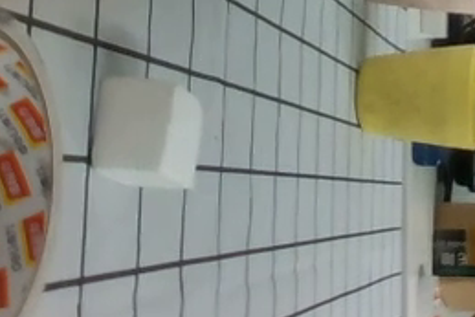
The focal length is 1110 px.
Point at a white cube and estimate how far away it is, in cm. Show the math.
Location: (145, 120)
Edges: (143, 186), (152, 78)
Apparent size = √((152 − 143)² + (186 − 78)²) = 108 px
Real size ≈ 3.7 cm
Distance = focal length × real size / apparent size = 1110 × 3.7 / 108 = 38.0 cm
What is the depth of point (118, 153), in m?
0.38
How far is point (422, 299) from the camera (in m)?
1.18
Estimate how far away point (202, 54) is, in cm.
49.3
